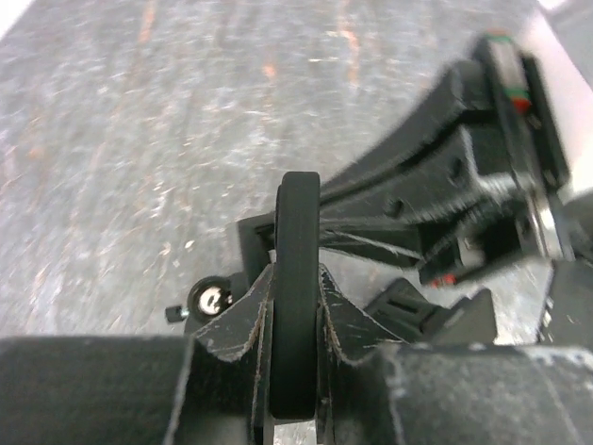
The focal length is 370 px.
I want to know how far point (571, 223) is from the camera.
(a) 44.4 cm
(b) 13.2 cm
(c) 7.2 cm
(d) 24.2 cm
b
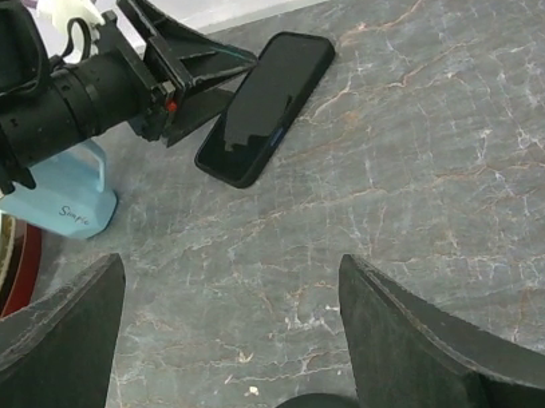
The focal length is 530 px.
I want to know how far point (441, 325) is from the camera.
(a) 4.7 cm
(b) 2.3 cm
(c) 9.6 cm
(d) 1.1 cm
c
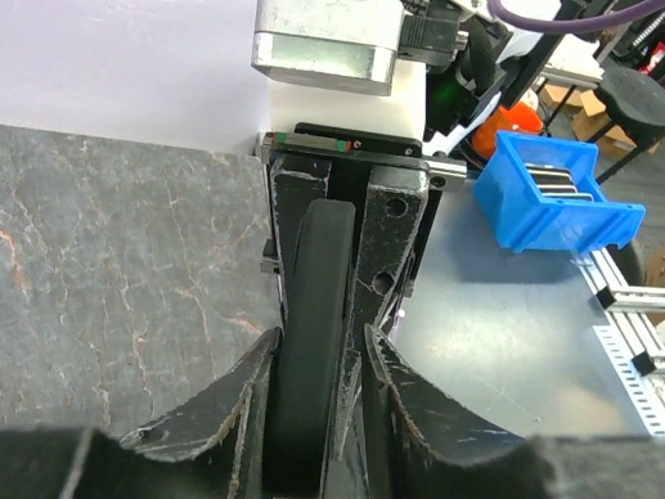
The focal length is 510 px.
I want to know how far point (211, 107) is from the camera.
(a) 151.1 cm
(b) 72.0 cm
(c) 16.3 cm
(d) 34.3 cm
b
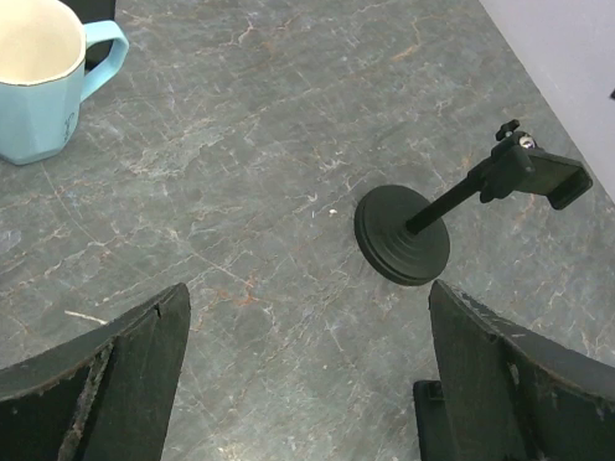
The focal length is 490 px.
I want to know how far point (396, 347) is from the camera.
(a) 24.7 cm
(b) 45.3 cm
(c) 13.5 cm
b
